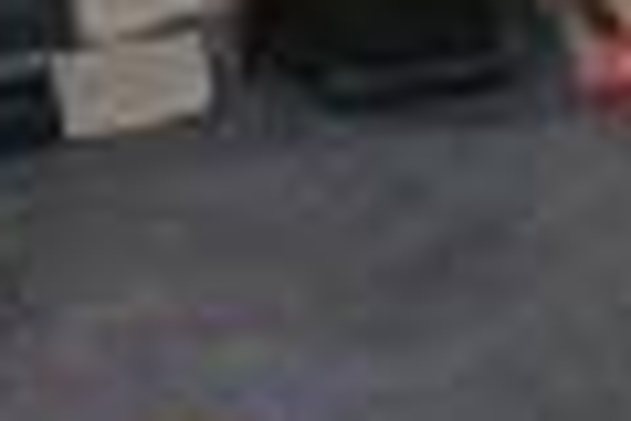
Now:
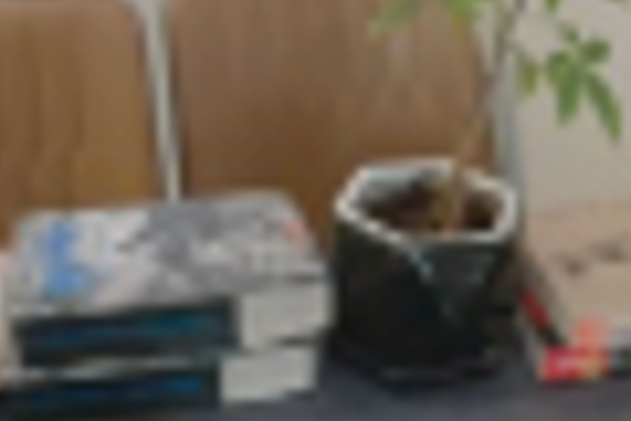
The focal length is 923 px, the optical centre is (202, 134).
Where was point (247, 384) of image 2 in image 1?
[101, 103]
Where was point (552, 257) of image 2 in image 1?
out of view
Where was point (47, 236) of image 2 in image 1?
out of view
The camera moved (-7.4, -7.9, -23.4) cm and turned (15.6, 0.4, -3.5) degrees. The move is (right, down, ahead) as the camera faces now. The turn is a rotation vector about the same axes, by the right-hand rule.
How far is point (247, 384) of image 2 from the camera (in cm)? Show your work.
Same point in image 1: (101, 103)
Lens distortion: too large to triangulate
Estimated depth ≈ 59.5 cm
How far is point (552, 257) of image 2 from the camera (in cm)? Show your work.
Same point in image 1: out of view, so can't triangulate
Estimated depth ≈ 63.8 cm
